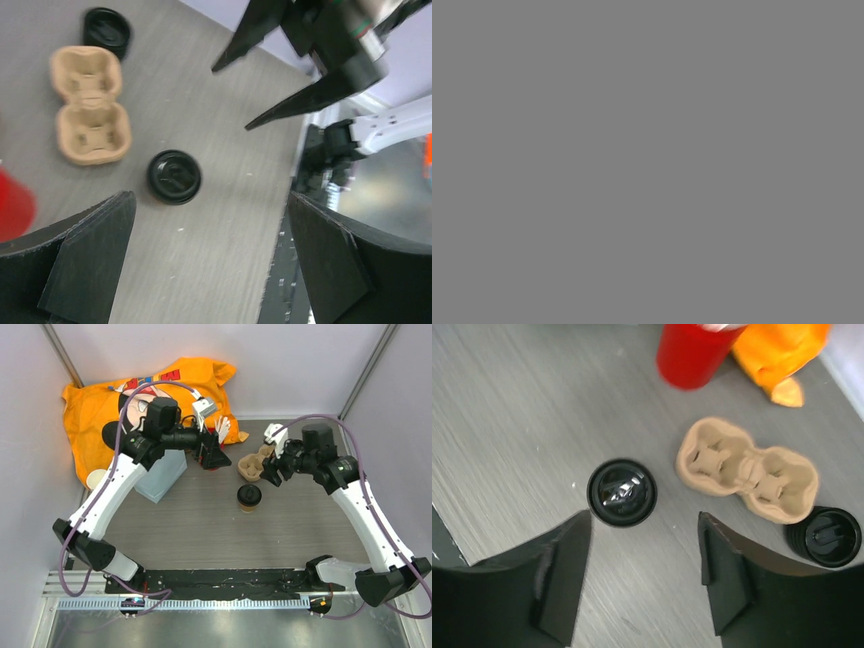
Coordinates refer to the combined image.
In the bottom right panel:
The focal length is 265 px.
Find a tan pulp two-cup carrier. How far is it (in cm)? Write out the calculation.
Pixel: (746, 476)
Endpoints: (682, 443), (815, 499)
Size in the image = √((815 - 682)² + (499 - 443)²) = 144 px
True size ≈ 21.5 cm
Depth = focal length · true size / size in the image = 265 · 21.5 / 144 = 39.6 cm
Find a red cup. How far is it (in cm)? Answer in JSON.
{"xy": [691, 352], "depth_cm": 35.4}
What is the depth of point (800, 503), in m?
0.39
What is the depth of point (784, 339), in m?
0.42
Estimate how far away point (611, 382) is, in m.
0.44
